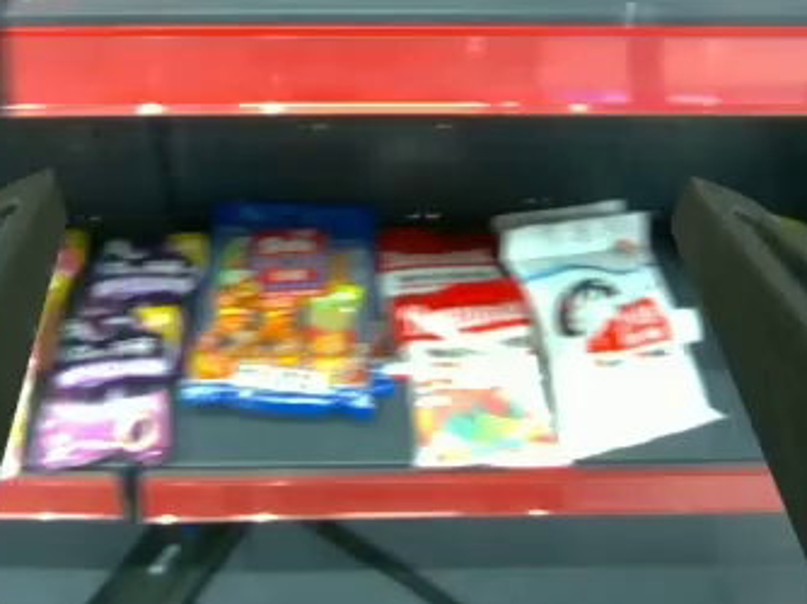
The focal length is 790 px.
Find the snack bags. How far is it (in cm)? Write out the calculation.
Pixel: (281, 308)
Endpoints: (202, 301), (375, 318)
Size in the image = sqrt((375 - 202)^2 + (318 - 301)^2) = 174 px
Physical size: about 16.0 cm
Distance from the camera = focal length * physical size / size in the image = 790 * 16.0 / 174 = 72.6 cm
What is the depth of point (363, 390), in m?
0.676
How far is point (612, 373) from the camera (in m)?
0.689
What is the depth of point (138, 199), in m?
0.827
